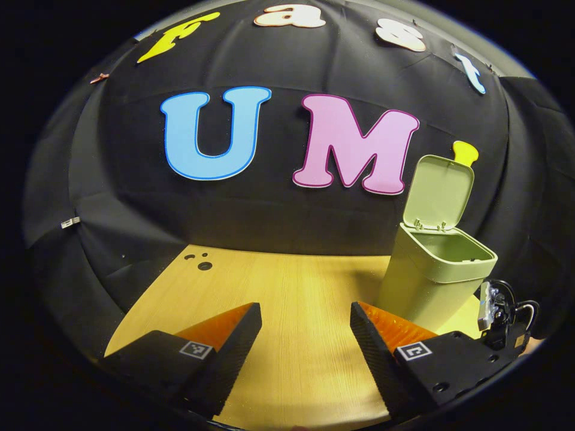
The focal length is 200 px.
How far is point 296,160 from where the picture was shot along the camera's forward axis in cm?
50.5

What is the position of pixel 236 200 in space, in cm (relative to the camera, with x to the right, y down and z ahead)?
(-15.5, -5.1, 57.2)

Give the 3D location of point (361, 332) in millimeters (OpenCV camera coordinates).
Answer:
(49, 92, 102)

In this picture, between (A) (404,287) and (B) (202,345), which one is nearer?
(B) (202,345)

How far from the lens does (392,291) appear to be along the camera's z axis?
351 millimetres

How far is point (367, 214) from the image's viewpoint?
1.904 ft

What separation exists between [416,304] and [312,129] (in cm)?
51.9

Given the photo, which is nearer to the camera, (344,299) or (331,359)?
(331,359)

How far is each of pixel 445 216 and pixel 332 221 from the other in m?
0.351

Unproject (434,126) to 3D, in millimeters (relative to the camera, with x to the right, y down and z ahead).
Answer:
(460, -336, 414)

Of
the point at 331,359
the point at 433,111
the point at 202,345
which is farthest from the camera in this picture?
the point at 433,111

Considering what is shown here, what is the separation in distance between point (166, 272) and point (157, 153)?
0.433 m

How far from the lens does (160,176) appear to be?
506 mm

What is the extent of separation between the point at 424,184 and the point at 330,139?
27.6 centimetres

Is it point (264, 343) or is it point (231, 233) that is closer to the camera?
point (264, 343)

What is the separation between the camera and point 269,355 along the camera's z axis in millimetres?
297

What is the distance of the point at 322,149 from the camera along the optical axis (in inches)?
19.15

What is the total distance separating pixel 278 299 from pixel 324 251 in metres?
0.272

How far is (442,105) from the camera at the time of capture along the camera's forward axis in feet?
1.213

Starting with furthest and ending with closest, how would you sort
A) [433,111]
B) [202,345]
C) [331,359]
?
[433,111], [331,359], [202,345]

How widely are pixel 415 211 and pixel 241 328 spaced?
450 millimetres

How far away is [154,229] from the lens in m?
0.599

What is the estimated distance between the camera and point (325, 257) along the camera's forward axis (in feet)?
2.270
